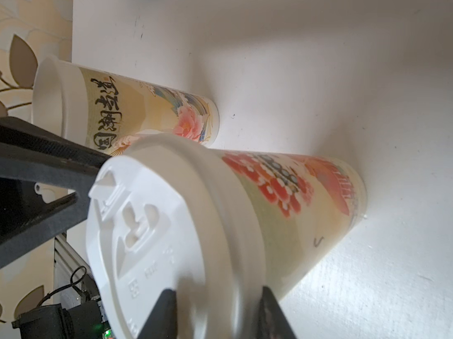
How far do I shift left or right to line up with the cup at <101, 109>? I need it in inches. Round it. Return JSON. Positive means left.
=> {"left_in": 3}
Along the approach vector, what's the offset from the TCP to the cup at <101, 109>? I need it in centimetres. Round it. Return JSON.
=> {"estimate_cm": 14}
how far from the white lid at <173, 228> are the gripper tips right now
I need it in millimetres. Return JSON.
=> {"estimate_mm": 29}
